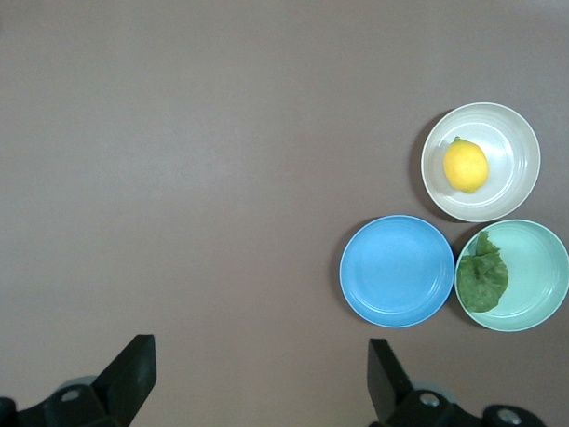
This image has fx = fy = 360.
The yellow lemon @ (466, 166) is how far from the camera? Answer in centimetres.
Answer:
around 56.8 centimetres
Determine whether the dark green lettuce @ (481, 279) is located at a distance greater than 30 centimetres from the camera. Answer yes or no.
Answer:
yes
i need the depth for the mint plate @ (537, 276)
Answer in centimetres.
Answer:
around 62.7 centimetres
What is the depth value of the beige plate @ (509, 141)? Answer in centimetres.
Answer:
around 60.6 centimetres
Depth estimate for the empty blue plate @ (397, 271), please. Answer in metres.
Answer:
around 0.634 metres
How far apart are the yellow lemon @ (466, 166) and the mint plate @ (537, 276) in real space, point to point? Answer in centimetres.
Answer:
around 25.1 centimetres
